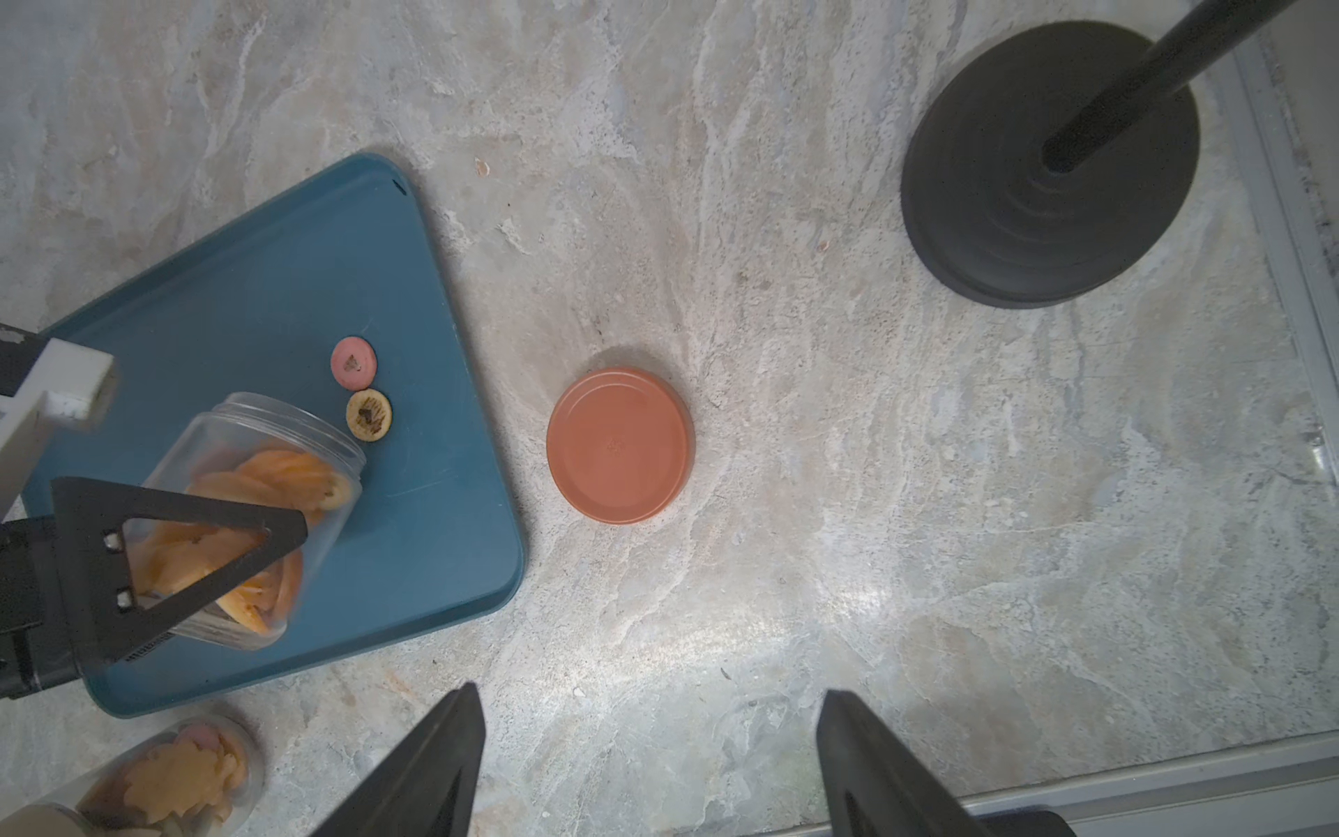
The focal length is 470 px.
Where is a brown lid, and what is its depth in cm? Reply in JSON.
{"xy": [621, 425], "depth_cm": 26.1}
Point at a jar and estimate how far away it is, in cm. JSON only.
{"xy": [258, 451], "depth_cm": 25.6}
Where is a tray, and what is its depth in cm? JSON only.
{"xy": [318, 268], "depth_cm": 30.2}
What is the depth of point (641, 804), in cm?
29.3
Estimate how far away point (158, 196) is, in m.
0.324
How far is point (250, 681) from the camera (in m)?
0.333
